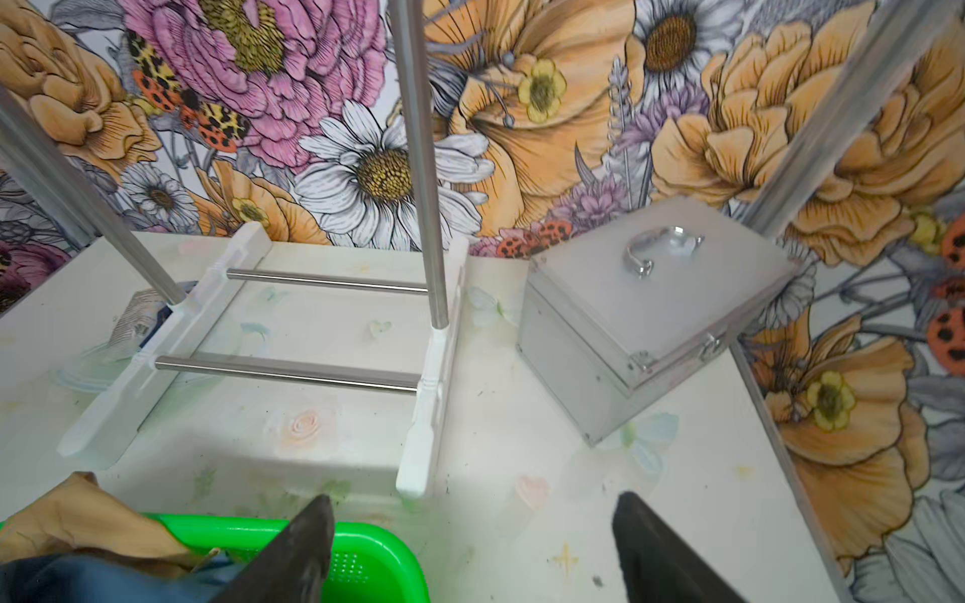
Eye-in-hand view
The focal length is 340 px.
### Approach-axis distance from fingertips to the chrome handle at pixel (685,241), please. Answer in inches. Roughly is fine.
~12 inches

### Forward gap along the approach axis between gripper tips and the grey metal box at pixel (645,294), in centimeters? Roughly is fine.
~25 centimeters

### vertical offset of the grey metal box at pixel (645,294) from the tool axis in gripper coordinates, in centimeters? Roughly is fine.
down: 4 centimeters

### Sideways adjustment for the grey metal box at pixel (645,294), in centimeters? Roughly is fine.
right: 17 centimeters

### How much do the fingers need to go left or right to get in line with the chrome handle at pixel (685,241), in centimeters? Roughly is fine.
right: 23 centimeters

